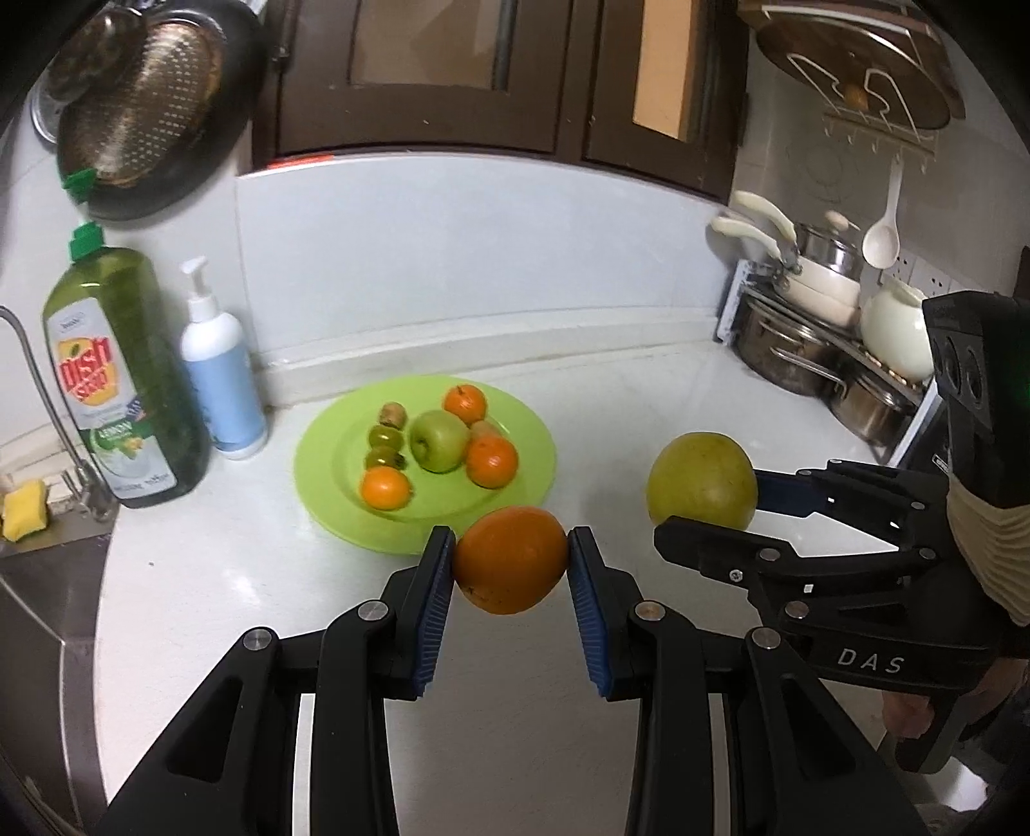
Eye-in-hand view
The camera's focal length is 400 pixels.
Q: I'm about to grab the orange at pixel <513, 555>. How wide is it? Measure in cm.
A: Around 3.4cm
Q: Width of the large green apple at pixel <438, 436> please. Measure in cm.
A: Around 4.8cm
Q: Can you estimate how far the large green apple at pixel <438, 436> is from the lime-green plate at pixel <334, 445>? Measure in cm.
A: Around 10.3cm
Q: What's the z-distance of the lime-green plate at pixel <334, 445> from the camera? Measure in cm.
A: Around 32.3cm
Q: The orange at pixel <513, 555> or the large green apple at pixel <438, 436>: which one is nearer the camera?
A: The orange
